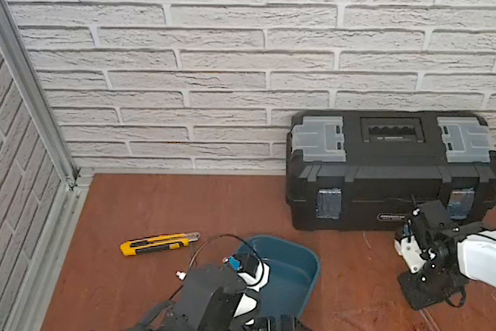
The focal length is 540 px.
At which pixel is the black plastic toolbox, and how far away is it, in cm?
(422, 170), 99.9 cm
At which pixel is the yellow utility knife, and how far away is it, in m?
(153, 242), 1.097 m
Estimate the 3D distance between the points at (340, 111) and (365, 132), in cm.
9.1
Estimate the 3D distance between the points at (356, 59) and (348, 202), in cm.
28.1
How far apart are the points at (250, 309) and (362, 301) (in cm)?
42.7
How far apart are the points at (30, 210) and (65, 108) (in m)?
0.225
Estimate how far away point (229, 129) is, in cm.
117.8
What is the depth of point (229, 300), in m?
0.580
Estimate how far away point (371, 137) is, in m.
1.052
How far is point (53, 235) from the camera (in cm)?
116.9
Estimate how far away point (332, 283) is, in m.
1.051
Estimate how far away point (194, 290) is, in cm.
56.6
